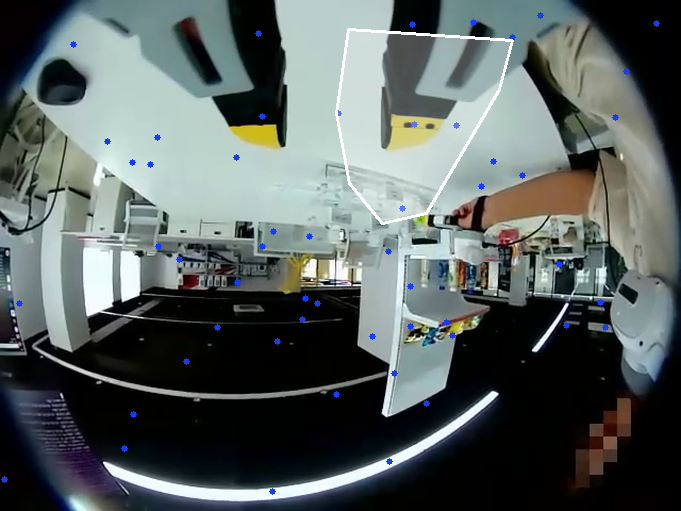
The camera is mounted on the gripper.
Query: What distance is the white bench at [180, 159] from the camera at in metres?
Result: I'd say 0.36 metres.
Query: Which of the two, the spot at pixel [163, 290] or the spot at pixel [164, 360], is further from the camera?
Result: The spot at pixel [163, 290] sits farther back.
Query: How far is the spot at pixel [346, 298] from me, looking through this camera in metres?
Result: Approximately 5.50 metres.
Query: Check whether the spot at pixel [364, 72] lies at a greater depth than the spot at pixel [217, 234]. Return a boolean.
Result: False
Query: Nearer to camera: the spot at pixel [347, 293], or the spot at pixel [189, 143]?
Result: The spot at pixel [189, 143] is closer to the camera.
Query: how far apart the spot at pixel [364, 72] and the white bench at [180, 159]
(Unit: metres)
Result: The distance is about 0.40 metres.
